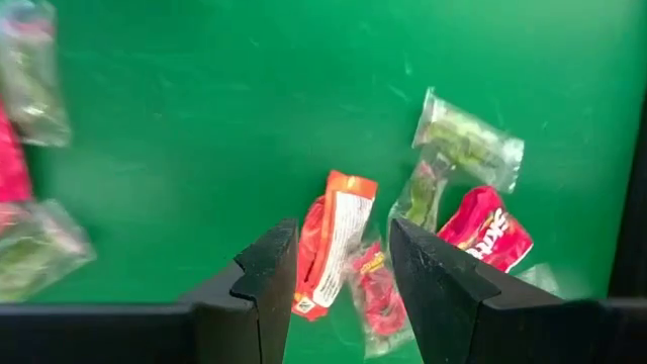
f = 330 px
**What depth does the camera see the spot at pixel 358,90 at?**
201 millimetres

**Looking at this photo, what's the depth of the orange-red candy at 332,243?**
186 millimetres

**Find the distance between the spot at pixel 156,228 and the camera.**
188 millimetres

